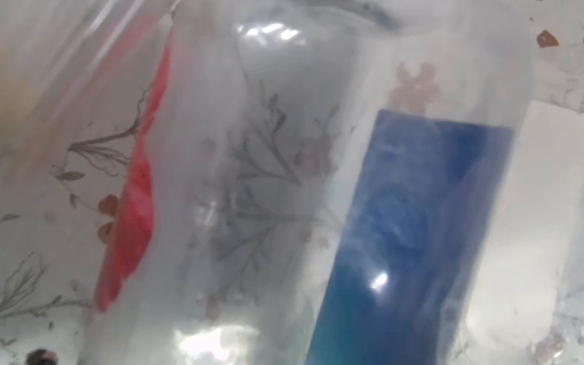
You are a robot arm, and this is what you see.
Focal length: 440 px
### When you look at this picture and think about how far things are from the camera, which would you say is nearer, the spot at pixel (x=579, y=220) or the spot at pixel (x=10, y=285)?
The spot at pixel (x=10, y=285).

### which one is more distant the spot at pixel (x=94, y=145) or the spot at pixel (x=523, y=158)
The spot at pixel (x=523, y=158).

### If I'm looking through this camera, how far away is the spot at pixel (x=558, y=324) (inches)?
6.6 inches.

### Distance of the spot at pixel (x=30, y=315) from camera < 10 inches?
Yes.

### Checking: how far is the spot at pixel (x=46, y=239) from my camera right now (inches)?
4.5 inches.

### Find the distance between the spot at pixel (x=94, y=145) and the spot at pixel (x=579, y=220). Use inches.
6.2 inches.

